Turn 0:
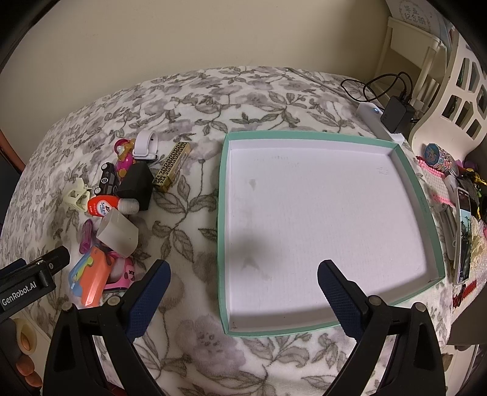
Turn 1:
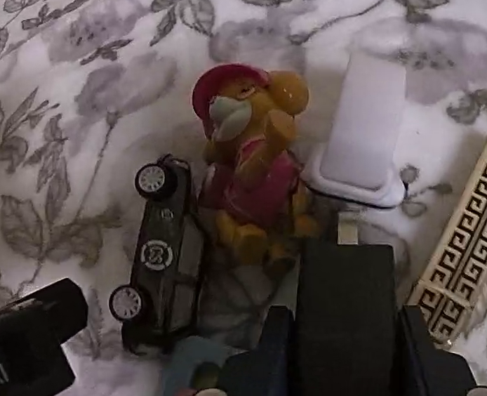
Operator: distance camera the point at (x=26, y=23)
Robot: 30.9 centimetres
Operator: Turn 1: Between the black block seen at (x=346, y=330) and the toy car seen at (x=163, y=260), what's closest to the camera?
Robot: the black block
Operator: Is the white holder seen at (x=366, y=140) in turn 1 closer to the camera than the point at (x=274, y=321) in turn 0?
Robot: yep
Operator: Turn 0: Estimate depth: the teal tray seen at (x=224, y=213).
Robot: 18.3 centimetres
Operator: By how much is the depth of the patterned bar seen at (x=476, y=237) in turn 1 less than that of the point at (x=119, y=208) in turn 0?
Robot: 5.6 centimetres
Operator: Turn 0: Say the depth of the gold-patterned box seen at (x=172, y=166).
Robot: 23.1 centimetres
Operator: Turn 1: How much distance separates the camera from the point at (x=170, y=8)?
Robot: 24.3 centimetres
